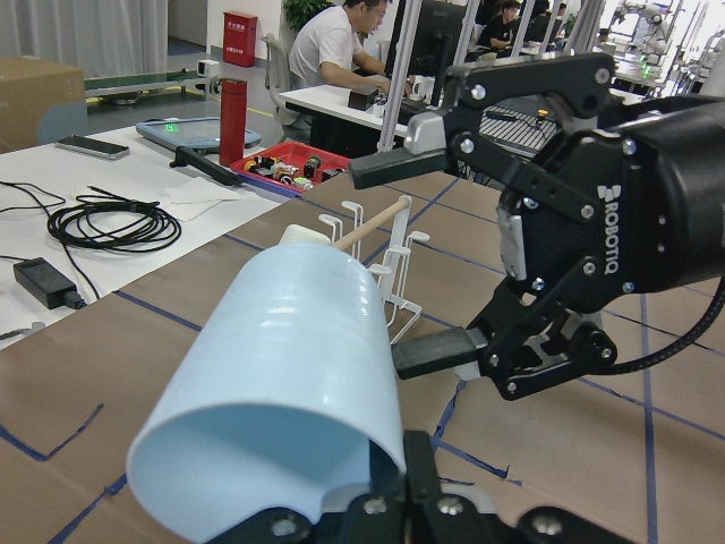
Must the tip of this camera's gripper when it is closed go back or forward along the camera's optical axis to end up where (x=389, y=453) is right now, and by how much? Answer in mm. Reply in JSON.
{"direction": "back", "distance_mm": 26}

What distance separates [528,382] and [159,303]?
59.3 centimetres

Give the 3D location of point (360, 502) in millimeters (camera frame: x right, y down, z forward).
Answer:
(-1, 50, 115)

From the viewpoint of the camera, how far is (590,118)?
21.0cm

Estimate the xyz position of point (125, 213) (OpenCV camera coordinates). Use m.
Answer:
(-0.491, -0.124, 1.073)

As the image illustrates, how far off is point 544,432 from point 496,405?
6.4cm

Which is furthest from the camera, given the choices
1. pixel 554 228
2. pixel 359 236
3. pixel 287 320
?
pixel 359 236

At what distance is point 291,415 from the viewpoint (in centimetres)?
17.5

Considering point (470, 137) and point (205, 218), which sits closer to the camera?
point (470, 137)

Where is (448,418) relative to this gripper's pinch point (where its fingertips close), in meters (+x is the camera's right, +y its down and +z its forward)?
(0.088, 0.118, 0.476)

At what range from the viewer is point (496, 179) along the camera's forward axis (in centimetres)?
21.2

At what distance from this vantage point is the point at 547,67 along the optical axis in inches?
7.87

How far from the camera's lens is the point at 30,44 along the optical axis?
3.43 meters

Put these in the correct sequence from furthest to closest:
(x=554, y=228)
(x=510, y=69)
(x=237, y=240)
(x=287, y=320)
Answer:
1. (x=237, y=240)
2. (x=554, y=228)
3. (x=510, y=69)
4. (x=287, y=320)

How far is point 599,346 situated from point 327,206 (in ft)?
2.94

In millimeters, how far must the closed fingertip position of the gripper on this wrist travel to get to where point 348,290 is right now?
58

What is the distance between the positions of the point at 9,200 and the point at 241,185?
48.2cm

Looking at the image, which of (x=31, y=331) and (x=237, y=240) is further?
(x=237, y=240)

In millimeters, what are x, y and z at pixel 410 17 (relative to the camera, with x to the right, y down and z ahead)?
(111, -631, 1291)

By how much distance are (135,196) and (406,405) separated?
0.82 m

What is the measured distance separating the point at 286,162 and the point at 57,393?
3.374ft

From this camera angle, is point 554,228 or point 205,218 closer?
point 554,228

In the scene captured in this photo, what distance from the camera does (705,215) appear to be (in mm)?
205

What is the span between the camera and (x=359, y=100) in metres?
2.21

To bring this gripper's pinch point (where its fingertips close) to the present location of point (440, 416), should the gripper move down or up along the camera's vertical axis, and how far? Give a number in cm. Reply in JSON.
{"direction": "down", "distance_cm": 11.5}

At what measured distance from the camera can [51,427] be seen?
52.1 centimetres

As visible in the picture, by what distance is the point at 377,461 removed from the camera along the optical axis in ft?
0.45
